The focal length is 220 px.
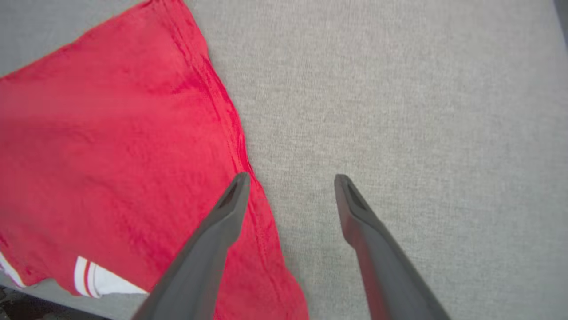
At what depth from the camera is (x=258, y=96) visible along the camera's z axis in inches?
6.68

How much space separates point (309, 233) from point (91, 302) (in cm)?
17.7

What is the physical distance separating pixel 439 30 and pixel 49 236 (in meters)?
0.352

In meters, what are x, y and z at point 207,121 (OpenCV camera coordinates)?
(-0.060, -0.030, 0.174)

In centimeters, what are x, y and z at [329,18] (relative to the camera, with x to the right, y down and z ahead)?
(3.9, -11.6, 17.8)

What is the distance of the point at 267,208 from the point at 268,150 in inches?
1.68

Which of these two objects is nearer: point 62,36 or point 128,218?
point 128,218

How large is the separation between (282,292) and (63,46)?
281mm

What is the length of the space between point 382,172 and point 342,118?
0.050 meters

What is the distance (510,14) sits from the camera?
178mm

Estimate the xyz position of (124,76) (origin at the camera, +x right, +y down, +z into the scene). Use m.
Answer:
(-0.133, -0.070, 0.181)

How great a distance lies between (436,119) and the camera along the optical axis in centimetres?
16.5

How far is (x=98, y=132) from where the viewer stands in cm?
17.3

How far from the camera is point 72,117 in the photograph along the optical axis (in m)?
0.173

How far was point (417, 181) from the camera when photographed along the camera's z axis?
160mm

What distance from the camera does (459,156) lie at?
0.528 ft

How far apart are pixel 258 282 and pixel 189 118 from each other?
0.444ft

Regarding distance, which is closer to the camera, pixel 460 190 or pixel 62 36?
pixel 460 190

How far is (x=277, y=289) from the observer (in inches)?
5.99

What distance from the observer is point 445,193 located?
0.521 ft
